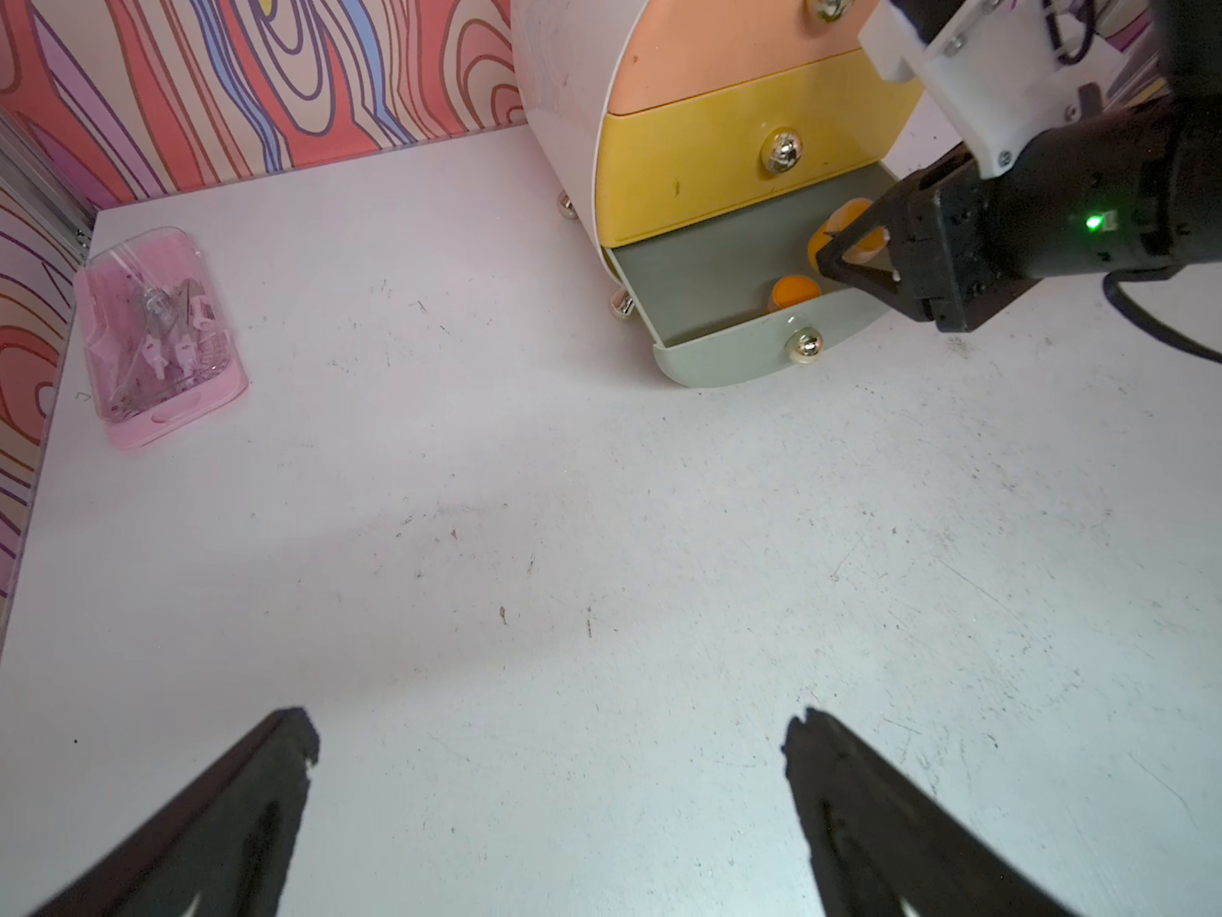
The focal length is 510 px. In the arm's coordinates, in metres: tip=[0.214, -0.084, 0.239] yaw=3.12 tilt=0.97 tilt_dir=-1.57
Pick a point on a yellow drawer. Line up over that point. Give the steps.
Yellow drawer: pixel (682, 170)
Spot straight below the gripper: (560, 748)
Gap right in the image ≈ 0.077 m
Gap up in the image ≈ 0.278 m
Image right, in the arm's axes = (cos(yaw), sin(yaw)) = (cos(3.12), sin(3.12)) = (-1.000, 0.022)
Image up, in the arm's axes = (-sin(yaw), cos(yaw)) = (-0.022, -1.000)
Move = gap right * image right + gap up * image up = 0.077 * (-1.000, 0.022) + 0.278 * (-0.022, -1.000) = (-0.083, -0.276) m
Target = tip + move = (0.214, -0.084) + (-0.083, -0.276) = (0.131, -0.360) m
Length of the move = sqrt((-0.083)^2 + (-0.276)^2) = 0.288 m
Lined up already (within 0.02 m)? 0.288 >= 0.02, so no
